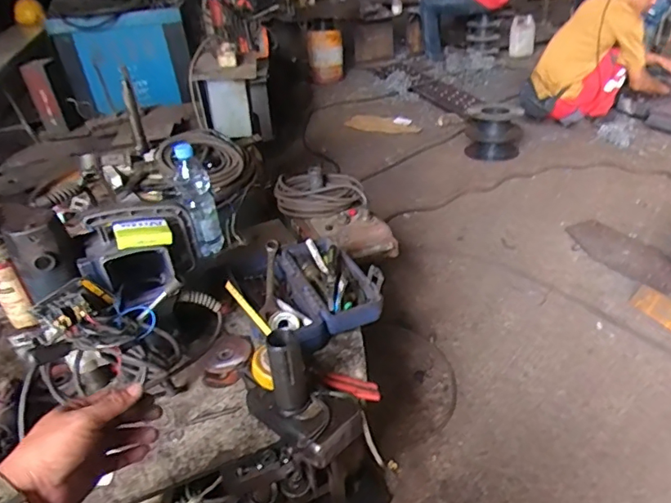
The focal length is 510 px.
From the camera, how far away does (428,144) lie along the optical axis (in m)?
2.418

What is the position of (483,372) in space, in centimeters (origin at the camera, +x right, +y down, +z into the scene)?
(36.0, 29.5, 121.9)

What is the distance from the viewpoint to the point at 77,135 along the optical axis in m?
1.676

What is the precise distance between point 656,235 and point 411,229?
0.796m

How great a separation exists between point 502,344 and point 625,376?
0.946 feet

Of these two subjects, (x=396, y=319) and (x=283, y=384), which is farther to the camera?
(x=396, y=319)

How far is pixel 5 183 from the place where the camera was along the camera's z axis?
1.488 metres

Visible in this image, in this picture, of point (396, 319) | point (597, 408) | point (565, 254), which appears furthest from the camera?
point (565, 254)

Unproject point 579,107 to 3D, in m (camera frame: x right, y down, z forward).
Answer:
(1.142, -0.673, 2.316)

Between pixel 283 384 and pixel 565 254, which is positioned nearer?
pixel 283 384

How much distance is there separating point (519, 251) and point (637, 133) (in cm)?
113.4

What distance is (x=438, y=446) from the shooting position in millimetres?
1073

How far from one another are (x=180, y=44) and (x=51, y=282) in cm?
199.8

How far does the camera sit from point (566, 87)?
2.325 metres

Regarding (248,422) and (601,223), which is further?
(601,223)

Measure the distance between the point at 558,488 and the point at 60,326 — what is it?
91.9cm

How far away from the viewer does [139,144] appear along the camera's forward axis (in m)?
1.473

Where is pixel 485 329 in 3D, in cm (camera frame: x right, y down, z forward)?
(40.3, 20.9, 134.0)

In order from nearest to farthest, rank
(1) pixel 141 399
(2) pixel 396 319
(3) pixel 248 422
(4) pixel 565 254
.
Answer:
1. (1) pixel 141 399
2. (3) pixel 248 422
3. (2) pixel 396 319
4. (4) pixel 565 254

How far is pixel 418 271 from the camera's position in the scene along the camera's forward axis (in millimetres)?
1567

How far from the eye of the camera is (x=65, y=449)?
462 millimetres

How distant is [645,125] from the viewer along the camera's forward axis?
231.6cm

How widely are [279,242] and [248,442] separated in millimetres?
436
